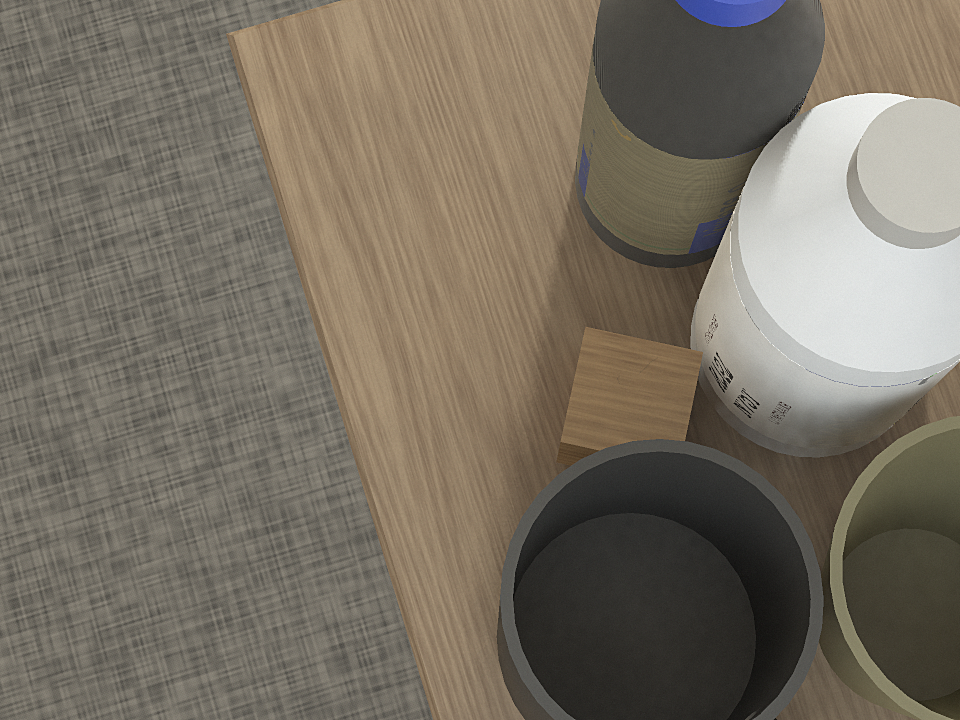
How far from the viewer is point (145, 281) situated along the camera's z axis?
1.424 metres

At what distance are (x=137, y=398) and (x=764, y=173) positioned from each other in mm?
958

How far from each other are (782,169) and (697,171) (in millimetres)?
39

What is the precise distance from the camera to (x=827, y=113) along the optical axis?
49.9 centimetres

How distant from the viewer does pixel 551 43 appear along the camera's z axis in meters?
0.633

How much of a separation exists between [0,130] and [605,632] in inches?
37.71

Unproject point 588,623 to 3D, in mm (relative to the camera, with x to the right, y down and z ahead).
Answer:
(30, 74, 592)

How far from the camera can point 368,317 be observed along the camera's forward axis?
615 mm

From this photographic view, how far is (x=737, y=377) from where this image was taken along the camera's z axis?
0.561 meters

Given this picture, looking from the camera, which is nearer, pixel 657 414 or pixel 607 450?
pixel 607 450

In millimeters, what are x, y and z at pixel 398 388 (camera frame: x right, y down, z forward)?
(-23, 8, 610)

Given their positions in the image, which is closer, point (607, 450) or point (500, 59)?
point (607, 450)

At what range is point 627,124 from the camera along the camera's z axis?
1.695ft

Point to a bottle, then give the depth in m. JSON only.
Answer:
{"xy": [837, 277], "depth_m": 0.478}

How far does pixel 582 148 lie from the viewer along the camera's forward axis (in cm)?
58.4

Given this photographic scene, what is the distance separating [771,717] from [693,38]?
0.156 m

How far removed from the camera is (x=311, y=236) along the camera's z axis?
2.035ft

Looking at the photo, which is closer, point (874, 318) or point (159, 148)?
point (874, 318)
